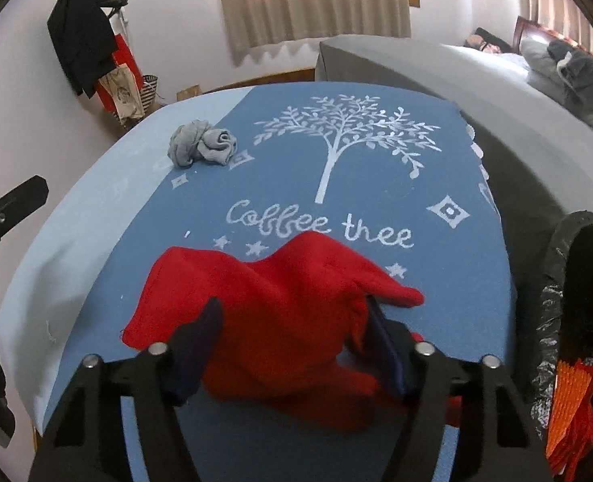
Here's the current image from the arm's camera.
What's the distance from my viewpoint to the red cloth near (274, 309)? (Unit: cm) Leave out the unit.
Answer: 10.8
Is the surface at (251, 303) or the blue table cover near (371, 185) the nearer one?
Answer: surface at (251, 303)
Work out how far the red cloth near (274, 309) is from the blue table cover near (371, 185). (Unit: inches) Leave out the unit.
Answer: 4.7
